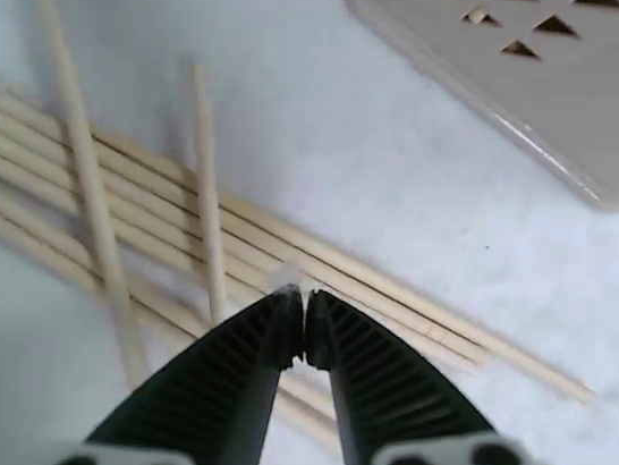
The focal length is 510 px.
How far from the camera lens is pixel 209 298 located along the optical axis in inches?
6.35

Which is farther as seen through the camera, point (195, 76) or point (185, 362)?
point (195, 76)

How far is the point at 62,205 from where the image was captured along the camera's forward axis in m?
0.153

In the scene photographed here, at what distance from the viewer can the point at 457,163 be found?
0.183 metres

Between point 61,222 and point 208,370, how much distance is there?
0.259 feet

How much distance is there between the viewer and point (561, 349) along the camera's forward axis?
0.626ft

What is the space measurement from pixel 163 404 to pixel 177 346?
0.224 ft

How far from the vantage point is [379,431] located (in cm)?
8.5

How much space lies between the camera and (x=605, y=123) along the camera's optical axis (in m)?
0.155

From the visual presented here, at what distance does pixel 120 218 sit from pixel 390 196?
0.088 m

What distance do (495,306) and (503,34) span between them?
0.093 metres

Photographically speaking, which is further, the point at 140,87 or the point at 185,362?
the point at 140,87

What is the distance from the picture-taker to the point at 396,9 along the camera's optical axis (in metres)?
0.174

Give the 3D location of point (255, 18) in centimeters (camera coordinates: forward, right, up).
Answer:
(17.0, -1.8, 7.1)

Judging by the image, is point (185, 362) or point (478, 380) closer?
point (185, 362)

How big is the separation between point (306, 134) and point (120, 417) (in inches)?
4.31

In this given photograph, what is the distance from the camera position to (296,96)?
171 mm

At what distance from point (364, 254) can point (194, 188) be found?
0.197ft

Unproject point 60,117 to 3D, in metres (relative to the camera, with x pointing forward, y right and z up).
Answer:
(0.155, -0.074, 0.034)

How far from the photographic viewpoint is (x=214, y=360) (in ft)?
0.346

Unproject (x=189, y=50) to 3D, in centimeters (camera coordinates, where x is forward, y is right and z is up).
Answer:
(16.5, -3.8, 5.8)
